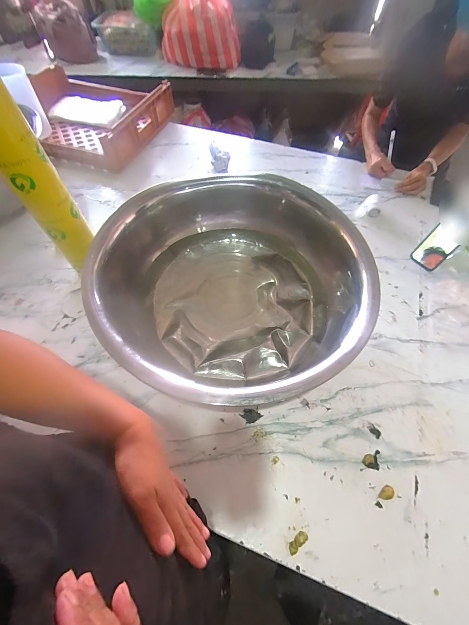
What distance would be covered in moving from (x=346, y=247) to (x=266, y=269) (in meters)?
0.198

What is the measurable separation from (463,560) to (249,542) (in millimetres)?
345

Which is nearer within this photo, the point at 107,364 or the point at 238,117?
the point at 107,364

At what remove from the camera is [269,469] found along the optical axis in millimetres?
482

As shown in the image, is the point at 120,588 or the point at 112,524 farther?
the point at 112,524

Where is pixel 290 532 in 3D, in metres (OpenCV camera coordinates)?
(0.093, 0.361, 0.437)

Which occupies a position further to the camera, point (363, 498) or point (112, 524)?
point (363, 498)

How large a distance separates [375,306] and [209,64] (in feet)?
6.589

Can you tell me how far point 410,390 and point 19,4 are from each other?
111.30 inches

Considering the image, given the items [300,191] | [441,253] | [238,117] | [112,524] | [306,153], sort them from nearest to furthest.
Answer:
[112,524], [300,191], [441,253], [306,153], [238,117]

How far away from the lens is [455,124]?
0.920 meters

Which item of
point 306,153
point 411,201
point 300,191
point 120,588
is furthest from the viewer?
point 306,153

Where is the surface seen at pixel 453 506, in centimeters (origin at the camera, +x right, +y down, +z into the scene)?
(38.4, 33.9, 46.2)

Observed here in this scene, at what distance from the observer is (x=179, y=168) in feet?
3.579

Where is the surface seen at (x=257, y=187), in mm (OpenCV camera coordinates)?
(59, -316, 662)

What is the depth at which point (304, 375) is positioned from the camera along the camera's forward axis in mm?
425

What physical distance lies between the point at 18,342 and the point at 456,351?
0.821m

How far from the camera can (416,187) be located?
917 millimetres

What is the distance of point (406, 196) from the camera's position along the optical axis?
0.929 m

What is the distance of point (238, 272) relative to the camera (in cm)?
69.0

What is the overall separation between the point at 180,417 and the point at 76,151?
3.841 ft

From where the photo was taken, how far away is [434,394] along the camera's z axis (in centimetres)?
55.9

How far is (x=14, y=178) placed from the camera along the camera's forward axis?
1.500 ft
